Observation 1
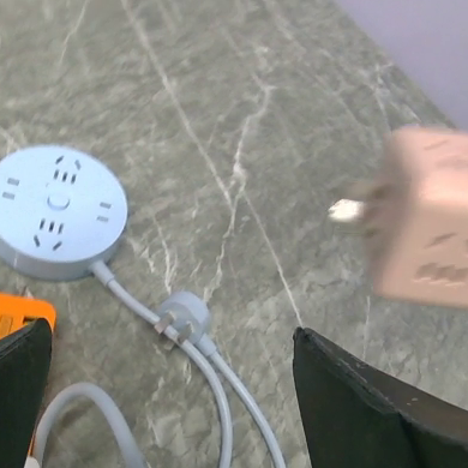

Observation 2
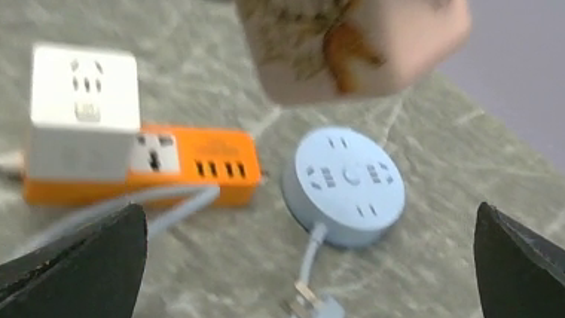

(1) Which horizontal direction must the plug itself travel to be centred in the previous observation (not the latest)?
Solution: left
